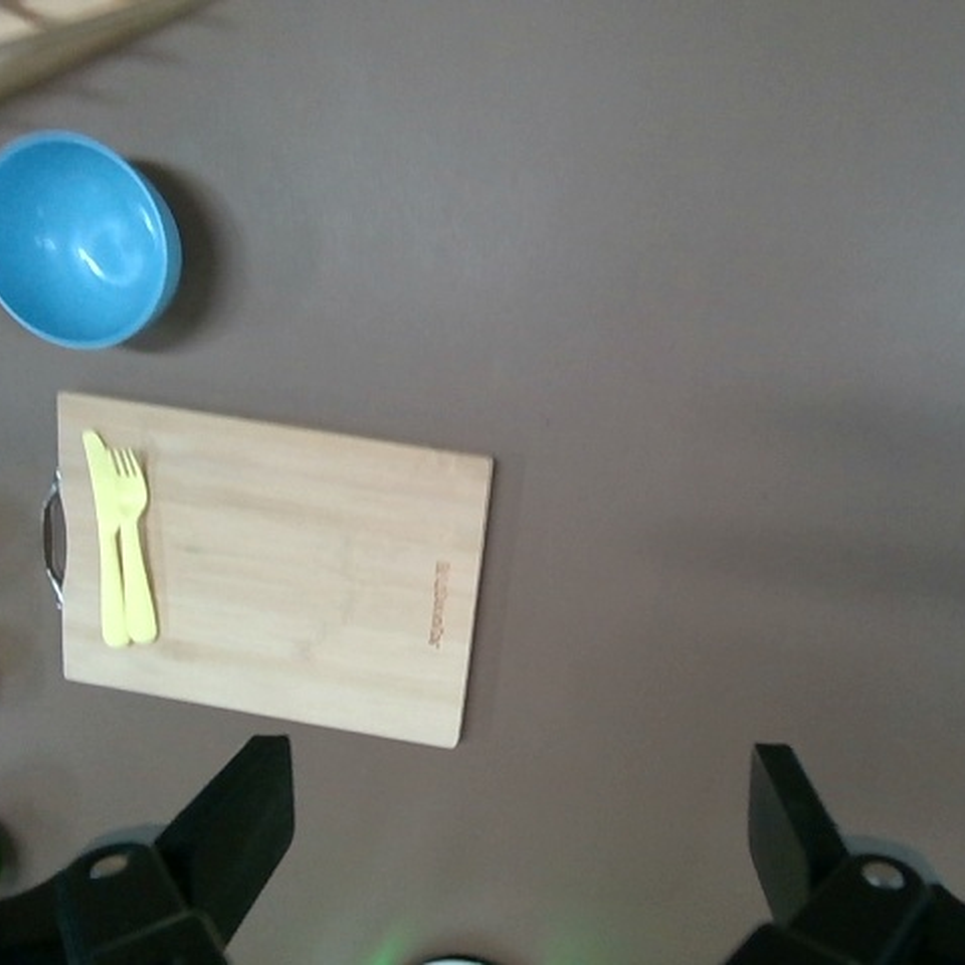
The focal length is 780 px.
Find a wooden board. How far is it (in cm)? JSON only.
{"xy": [312, 553], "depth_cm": 59.3}
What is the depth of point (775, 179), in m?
0.520
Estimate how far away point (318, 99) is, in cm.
52.8
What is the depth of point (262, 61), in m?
0.525
